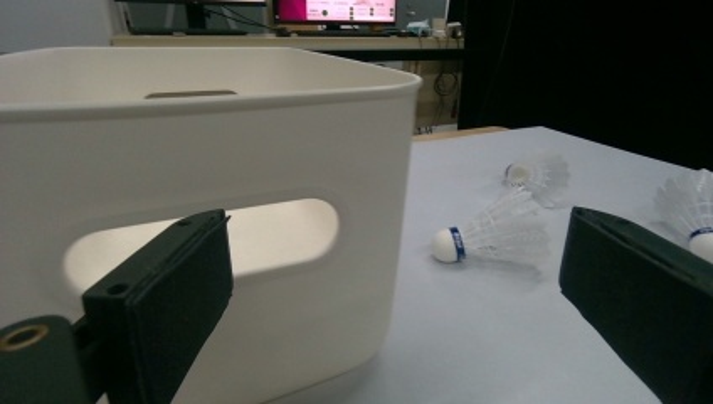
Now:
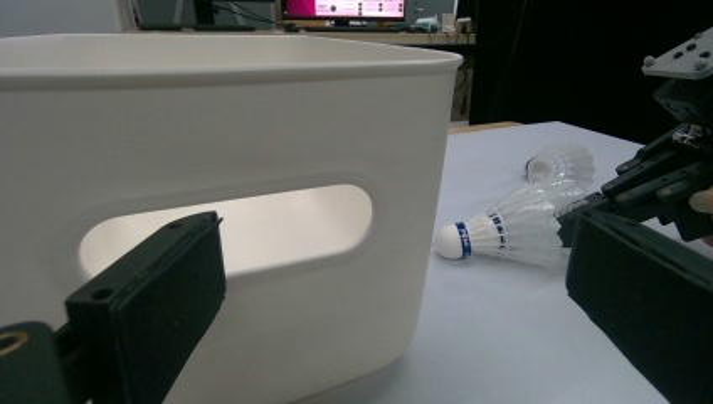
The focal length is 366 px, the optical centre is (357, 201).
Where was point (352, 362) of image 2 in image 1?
[327, 361]
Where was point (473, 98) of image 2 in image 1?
[462, 102]
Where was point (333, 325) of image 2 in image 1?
[307, 327]
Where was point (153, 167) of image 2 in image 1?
[135, 186]
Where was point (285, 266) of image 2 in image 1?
[259, 273]
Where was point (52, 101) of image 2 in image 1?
[44, 130]
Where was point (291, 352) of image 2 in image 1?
[268, 352]
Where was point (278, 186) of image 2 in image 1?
[250, 200]
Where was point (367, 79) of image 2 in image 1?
[330, 104]
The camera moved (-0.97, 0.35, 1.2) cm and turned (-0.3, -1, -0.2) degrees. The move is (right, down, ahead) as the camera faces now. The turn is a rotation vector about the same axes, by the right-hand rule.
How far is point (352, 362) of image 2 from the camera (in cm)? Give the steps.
Match in image 1: (327, 361)
Lens distortion: small
Corrected for the turn = (327, 361) rotated by (0.3, 1, 0.2) degrees = (333, 358)
Parallax in x = 333 - 352 = -19 px
Pixels from centre = 333 - 357 = -24 px
Depth = (focal length * move right - pixels from centre * move ahead) / parallax = (366 * (-0.97) - (-24) * 1.2) / (-19) = (-355.02 - (-28.8)) / (-19) = -326.22 / (-19) = 17.2 cm
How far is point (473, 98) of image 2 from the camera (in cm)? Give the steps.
Match in image 1: (462, 102)
Lens distortion: small
Corrected for the turn = (462, 102) rotated by (0.3, 1, 0.2) degrees = (469, 100)
Parallax in x = 469 - 473 = -4 px, too small to triangulate
Depth by eye ≈ 163.4 cm
